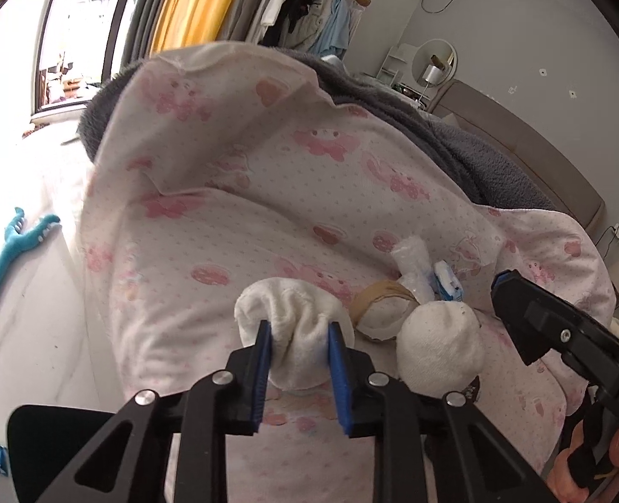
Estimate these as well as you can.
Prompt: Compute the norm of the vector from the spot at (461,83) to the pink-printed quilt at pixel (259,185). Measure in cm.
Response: It comes to 226.6 centimetres.

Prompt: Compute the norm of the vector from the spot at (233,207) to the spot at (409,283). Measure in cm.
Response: It comes to 18.0 centimetres.

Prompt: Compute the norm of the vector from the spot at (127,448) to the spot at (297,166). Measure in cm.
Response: It comes to 24.9 centimetres.

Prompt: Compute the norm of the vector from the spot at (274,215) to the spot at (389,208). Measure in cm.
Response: It comes to 11.6 centimetres.

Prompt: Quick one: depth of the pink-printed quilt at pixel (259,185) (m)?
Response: Somewhere near 0.244 metres.

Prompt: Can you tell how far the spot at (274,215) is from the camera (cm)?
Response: The spot at (274,215) sits about 25.9 centimetres away.

